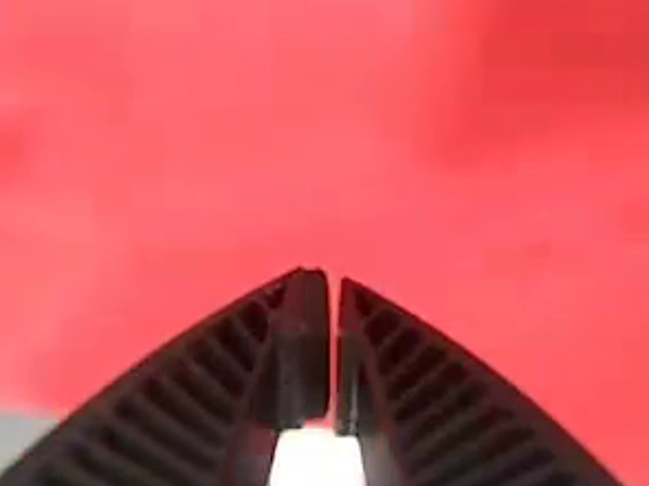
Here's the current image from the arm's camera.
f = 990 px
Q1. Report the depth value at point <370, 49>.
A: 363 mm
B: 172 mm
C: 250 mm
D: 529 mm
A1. B

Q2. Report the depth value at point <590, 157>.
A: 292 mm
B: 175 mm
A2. B

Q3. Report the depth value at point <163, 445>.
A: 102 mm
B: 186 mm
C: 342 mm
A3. A

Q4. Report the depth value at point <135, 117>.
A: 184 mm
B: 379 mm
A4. A

